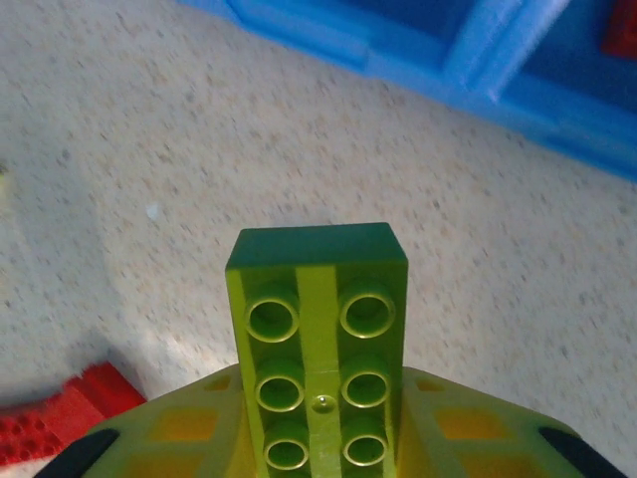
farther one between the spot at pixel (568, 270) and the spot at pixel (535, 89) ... the spot at pixel (568, 270)
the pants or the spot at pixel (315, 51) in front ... pants not visible
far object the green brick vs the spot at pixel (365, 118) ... the spot at pixel (365, 118)
